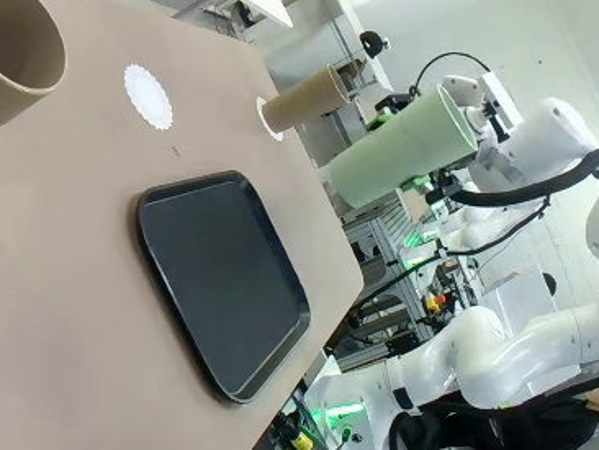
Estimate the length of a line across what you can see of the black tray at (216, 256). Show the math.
Physical size ≈ 26.1 cm
Edge pixels: (180, 183), (273, 369)
Size in the image = sqrt((273 - 180)^2 + (369 - 183)^2) = 208 px
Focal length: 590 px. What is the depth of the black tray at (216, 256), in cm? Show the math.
Distance from the camera = focal length * physical size / size in the image = 590 * 26.1 / 208 = 74.0 cm
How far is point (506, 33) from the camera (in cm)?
481.1
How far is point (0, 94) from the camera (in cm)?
27.1
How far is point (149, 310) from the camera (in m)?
0.572
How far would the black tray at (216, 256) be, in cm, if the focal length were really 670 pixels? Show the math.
Distance from the camera = focal length * physical size / size in the image = 670 * 26.1 / 208 = 84.1 cm
